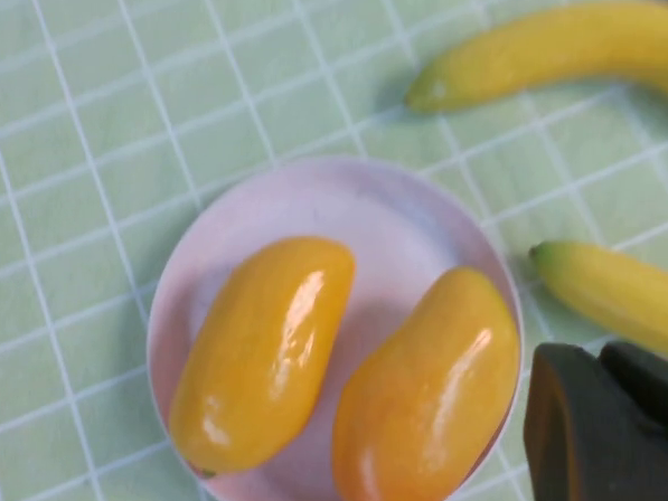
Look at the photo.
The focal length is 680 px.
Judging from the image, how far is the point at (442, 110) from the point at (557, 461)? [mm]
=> 292 millimetres
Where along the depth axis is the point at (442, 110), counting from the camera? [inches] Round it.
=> 14 inches
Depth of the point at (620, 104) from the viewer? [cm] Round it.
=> 38 centimetres
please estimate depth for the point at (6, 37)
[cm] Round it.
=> 41 centimetres
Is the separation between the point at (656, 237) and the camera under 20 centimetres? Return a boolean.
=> false
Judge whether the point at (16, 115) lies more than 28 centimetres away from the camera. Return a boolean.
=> true
